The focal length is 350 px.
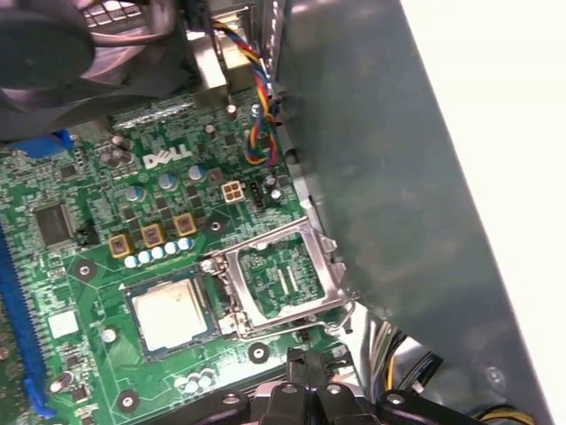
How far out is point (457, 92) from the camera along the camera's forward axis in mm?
63

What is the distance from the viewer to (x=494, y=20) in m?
0.063

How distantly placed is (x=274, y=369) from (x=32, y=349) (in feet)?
0.422

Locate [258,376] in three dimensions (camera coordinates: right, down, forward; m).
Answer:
(-0.014, 0.090, 0.196)

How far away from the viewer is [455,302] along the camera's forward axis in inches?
3.17

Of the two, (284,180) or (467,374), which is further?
(284,180)

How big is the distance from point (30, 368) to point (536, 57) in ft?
0.767

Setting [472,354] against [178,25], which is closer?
[472,354]

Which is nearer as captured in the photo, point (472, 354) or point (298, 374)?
point (472, 354)

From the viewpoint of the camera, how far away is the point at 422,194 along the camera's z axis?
3.11 inches

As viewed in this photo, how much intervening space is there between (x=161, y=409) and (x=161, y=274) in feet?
0.237

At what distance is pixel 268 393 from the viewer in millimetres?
106

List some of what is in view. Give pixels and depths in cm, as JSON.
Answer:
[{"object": "grey case wall", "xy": [397, 177], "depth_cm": 8.9}, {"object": "cpu", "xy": [170, 317], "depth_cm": 18.7}, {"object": "green motherboard", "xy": [88, 266], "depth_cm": 19.1}]

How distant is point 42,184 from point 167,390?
0.133m

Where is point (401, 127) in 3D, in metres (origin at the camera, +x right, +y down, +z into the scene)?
(0.027, -0.020, 0.079)

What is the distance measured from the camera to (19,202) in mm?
190

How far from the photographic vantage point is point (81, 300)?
190mm

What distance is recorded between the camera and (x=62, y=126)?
0.144 m
